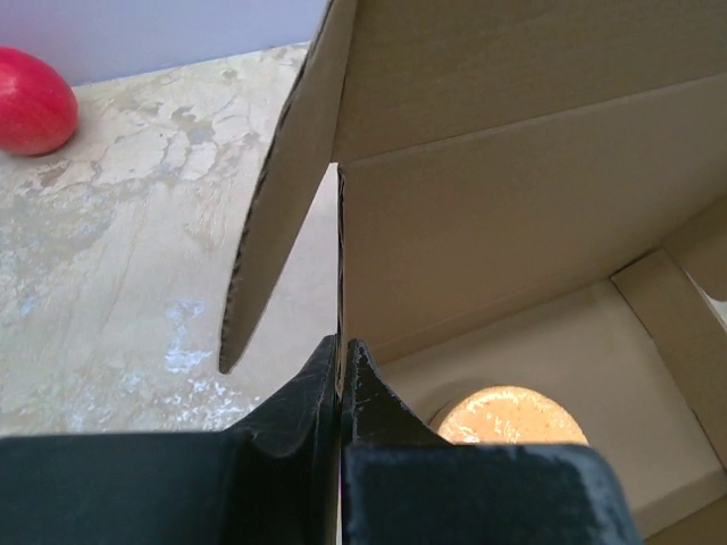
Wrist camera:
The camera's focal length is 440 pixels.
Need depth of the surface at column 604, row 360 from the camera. 34.2 centimetres
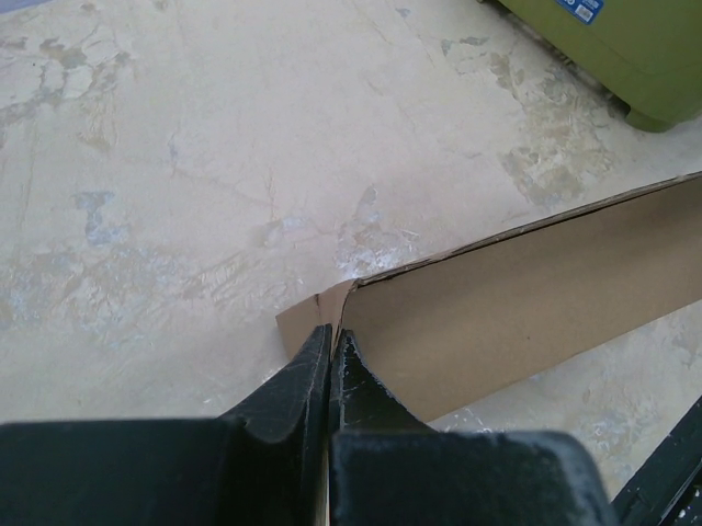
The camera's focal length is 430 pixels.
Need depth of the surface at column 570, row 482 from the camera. 3.1 centimetres
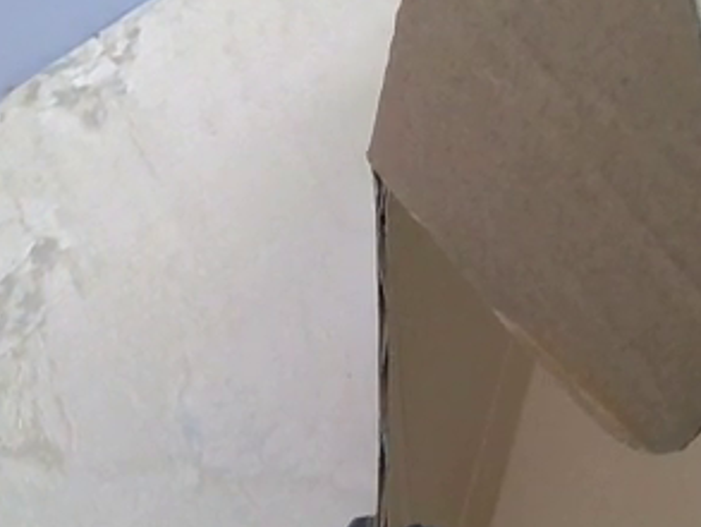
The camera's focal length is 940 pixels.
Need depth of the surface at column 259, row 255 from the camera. 46.0 centimetres
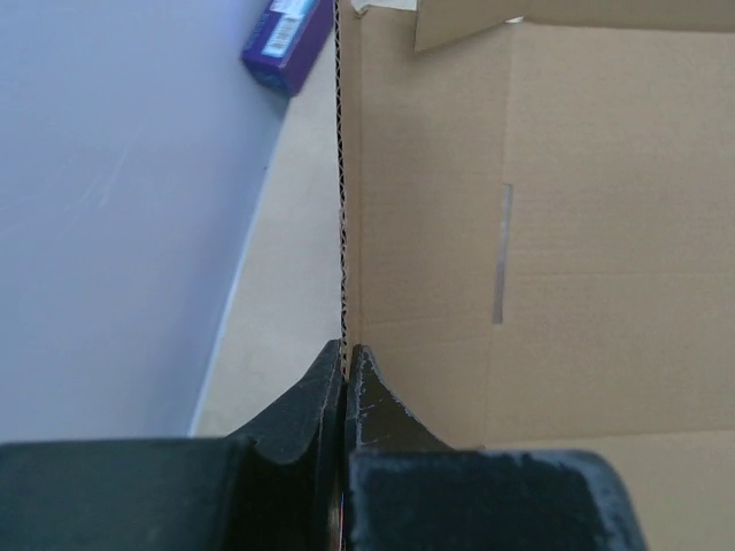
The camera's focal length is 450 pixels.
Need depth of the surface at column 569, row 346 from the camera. 21.3 centimetres
